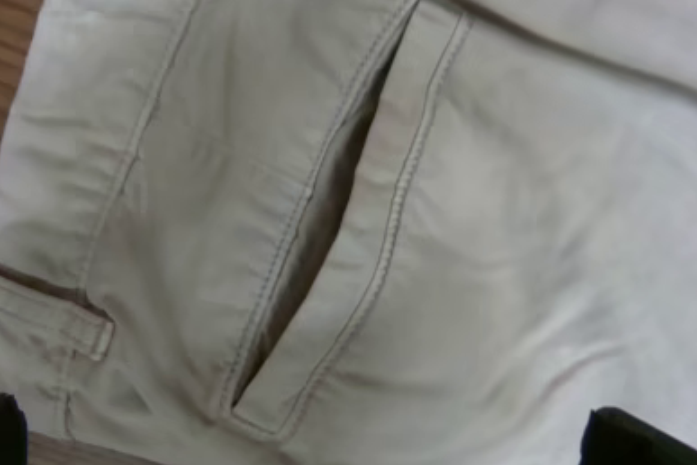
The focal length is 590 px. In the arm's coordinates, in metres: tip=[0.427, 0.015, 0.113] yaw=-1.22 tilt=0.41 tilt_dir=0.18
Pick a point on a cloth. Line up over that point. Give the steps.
Cloth: at (440, 181)
Spot straight below the gripper: (283, 302)
Error right in the image ≈ 0.055 m
Error up in the image ≈ 0.043 m
Image right, in the arm's axes = (cos(yaw), sin(yaw)) = (cos(-1.22), sin(-1.22)) = (0.344, -0.939)
Image up, in the arm's axes = (-sin(yaw), cos(yaw)) = (0.939, 0.344)
Move = error right · image right + error up · image up = 0.055 · (0.344, -0.939) + 0.043 · (0.939, 0.344) = (0.059, -0.037) m
New position = tip + move = (0.427, 0.015) + (0.059, -0.037) = (0.486, -0.022) m
Length of the move = √(0.059² + (-0.037)²) = 0.070 m
Lined up before moving (within 0.02 m)? 0.070 ≥ 0.02, so no
